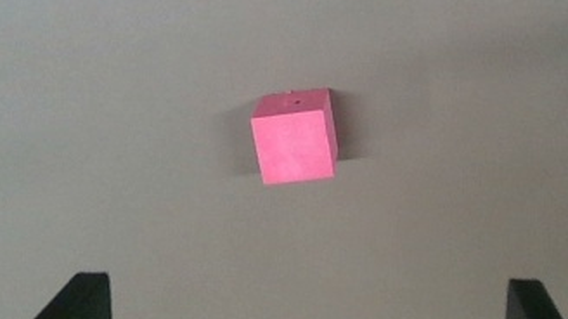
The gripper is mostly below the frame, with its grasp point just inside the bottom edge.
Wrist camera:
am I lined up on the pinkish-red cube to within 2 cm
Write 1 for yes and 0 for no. 0
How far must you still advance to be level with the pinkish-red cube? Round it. 38 cm
